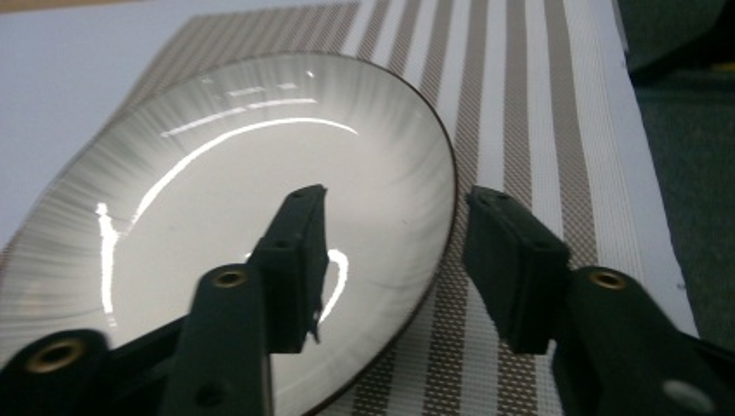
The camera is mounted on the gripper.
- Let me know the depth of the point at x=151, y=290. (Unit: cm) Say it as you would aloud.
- Seventeen centimetres
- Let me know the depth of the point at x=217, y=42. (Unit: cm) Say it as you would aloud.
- Twenty-eight centimetres
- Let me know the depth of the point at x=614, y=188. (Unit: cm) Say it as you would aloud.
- Fifteen centimetres
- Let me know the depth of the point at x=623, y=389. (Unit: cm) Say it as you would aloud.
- Five centimetres
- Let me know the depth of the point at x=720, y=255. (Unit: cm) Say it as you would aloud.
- Seventy-seven centimetres
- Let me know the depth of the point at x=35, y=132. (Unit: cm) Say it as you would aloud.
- Twenty-six centimetres
